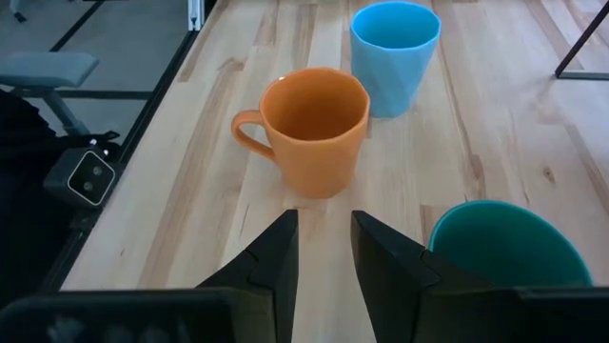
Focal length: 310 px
For horizontal centring in the image, the teal cup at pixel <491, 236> has to move to the left.
compared to the teal cup, the blue mug at pixel <396, 27> is more to the left in this shot.
The vertical direction in the picture that takes the orange mug at pixel <311, 115> to the teal cup is down.
Measured against the teal cup, the orange mug at pixel <311, 115> falls to the left in the image.
